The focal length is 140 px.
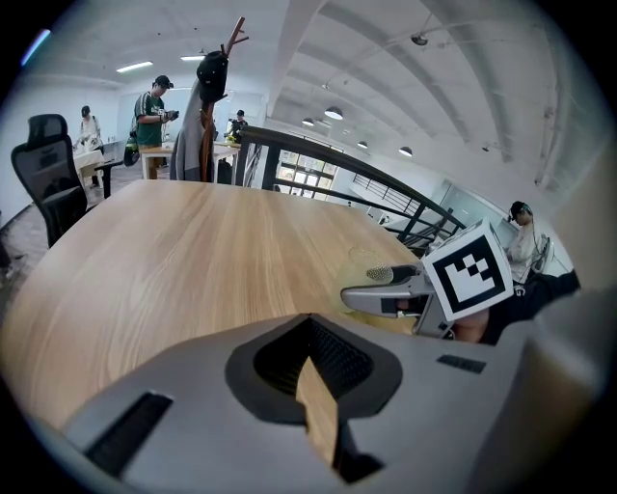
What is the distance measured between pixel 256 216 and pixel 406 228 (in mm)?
1429

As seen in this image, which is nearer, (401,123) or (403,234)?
(403,234)

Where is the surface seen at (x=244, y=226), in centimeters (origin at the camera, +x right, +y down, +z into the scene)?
(-15.8, -4.3, 35.3)

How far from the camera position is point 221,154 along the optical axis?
1.236 meters

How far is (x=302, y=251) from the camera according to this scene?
1.114 ft

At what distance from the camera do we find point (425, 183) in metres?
4.276

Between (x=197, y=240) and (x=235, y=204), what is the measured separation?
21.4 cm

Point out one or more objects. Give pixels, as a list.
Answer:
- faint cup (371,262)

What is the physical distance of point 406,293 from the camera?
133 mm

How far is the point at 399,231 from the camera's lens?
1.299 m

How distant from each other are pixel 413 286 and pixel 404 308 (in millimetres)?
28

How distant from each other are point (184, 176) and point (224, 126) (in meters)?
4.526

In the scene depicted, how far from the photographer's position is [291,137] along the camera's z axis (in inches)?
24.16

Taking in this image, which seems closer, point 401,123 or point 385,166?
point 401,123

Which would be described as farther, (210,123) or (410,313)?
(210,123)

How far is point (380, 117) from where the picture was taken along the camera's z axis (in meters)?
4.074

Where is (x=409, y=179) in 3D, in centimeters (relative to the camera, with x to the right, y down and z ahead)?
(410.2, -252.1, 478.6)

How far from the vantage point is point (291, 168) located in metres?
6.840
